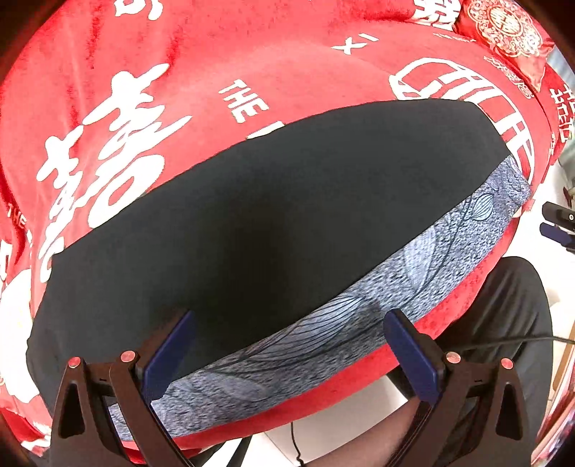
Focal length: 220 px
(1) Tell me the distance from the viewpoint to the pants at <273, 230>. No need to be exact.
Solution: 5 in
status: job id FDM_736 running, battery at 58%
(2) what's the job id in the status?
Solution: the job id is FDM_736.
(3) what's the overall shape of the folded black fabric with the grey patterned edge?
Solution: it's a long shape with rounded ends, kind of like an oval.
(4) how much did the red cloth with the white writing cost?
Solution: i can't tell what it cost just from the photo.
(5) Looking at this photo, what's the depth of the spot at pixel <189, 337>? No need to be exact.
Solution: 4 in
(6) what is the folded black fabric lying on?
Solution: a red cloth with white characters
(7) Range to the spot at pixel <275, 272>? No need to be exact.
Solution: 5 in
